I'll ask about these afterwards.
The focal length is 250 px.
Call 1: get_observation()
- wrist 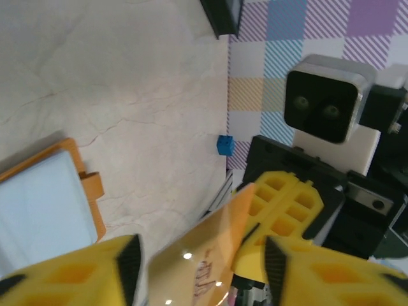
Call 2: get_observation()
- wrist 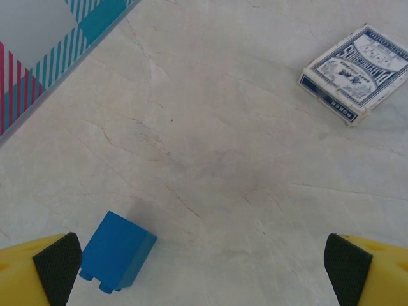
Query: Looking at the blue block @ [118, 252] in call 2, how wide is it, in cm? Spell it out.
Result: Four centimetres
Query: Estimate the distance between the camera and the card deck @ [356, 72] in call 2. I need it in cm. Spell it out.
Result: Twenty-two centimetres
